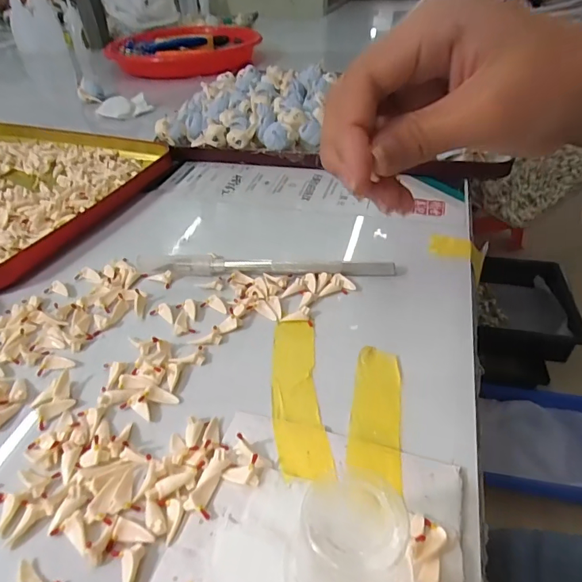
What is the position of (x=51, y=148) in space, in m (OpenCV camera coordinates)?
(-0.218, -0.130, 0.412)

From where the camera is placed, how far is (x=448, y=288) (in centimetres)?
25.0

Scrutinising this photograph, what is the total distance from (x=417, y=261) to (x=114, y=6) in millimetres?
733

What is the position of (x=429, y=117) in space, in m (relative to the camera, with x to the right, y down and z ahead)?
(0.056, -0.070, 0.181)

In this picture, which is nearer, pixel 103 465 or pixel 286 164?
pixel 103 465

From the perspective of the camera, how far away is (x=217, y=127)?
0.372m

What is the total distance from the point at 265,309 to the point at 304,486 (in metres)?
0.099

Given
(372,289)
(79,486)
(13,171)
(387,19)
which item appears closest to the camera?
(79,486)

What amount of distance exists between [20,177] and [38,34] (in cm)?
54.2

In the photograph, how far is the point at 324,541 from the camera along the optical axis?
0.143 metres

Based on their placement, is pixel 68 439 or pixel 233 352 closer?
pixel 68 439

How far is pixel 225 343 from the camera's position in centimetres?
22.2

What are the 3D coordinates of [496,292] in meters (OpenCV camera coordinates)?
(0.565, 0.004, 1.242)

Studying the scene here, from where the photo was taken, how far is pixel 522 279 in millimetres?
1234

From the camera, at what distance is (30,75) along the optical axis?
770 millimetres

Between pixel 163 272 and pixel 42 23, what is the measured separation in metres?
0.733

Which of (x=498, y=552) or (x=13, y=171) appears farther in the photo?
(x=13, y=171)

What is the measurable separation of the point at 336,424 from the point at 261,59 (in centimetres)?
65.3

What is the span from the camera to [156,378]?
0.666ft

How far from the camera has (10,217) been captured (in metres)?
0.314

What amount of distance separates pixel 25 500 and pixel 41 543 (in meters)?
0.018

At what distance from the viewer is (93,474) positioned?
16.7 cm

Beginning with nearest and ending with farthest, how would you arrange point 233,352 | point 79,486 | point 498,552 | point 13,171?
point 79,486
point 233,352
point 498,552
point 13,171
